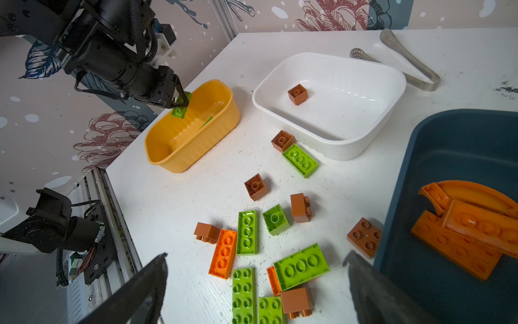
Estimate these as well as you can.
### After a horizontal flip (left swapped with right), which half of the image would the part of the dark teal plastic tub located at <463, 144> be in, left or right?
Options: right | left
left

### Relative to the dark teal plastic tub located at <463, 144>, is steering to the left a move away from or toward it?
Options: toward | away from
away from

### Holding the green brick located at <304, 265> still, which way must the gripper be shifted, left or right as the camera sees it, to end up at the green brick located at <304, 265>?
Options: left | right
right

